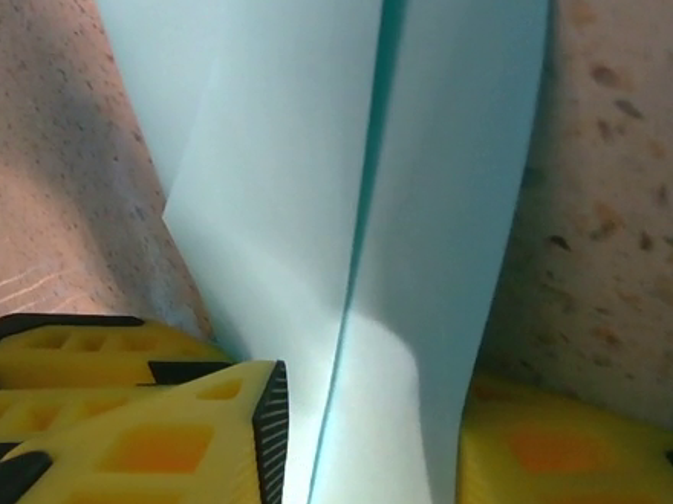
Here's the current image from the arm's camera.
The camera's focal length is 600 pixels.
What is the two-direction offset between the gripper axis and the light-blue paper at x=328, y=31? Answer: left by 0.4 cm; up by 5.3 cm
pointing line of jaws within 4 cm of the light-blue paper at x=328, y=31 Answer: no
